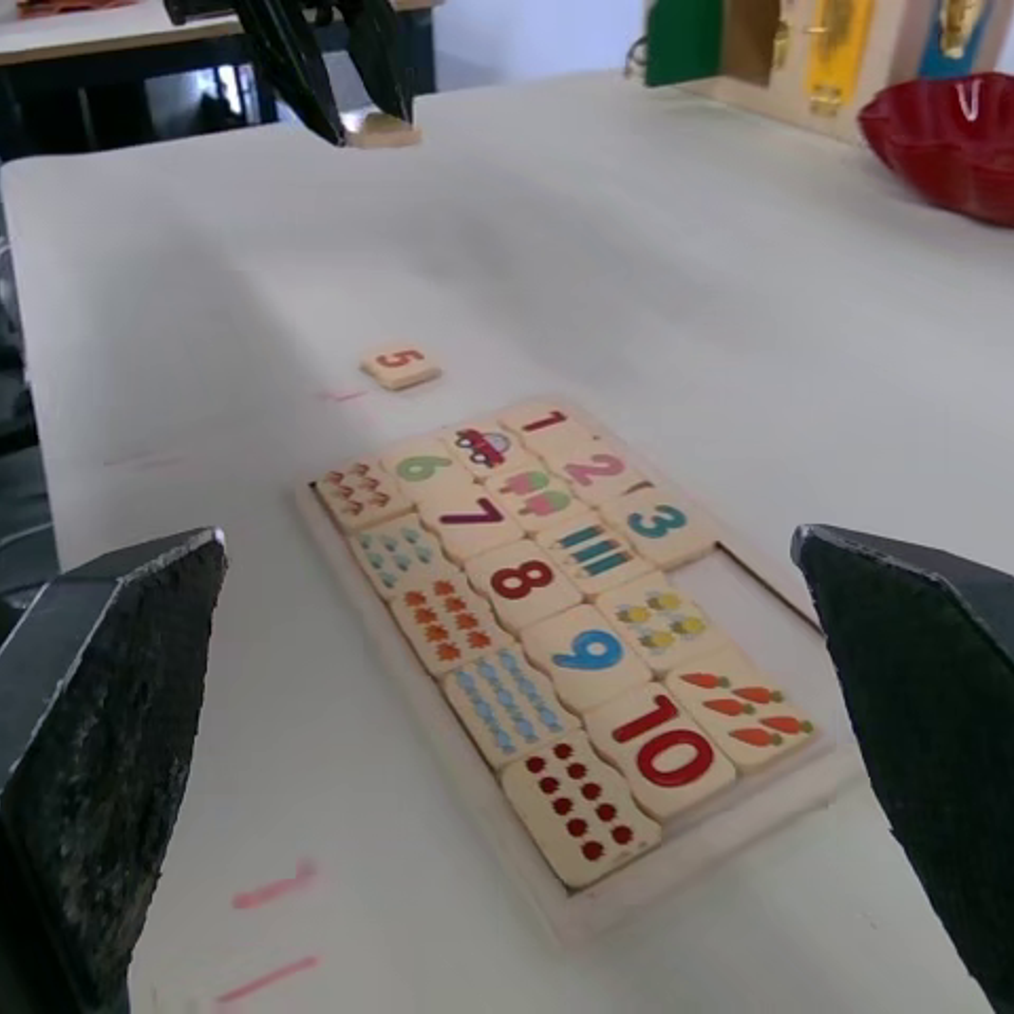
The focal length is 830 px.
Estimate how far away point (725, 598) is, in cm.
26.2
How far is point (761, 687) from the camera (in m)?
0.234
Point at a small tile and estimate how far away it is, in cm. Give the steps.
Location: (672, 770)
Edge pixels: (617, 697), (700, 802)
Apparent size = √((700 − 617)² + (802 − 697)²) = 134 px
Physical size ≈ 3.5 cm
Distance = focal length × physical size ÷ apparent size = 830 × 3.5 ÷ 134 = 21.7 cm
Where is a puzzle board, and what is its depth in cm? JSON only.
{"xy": [615, 677], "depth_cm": 24.0}
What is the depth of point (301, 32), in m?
0.290
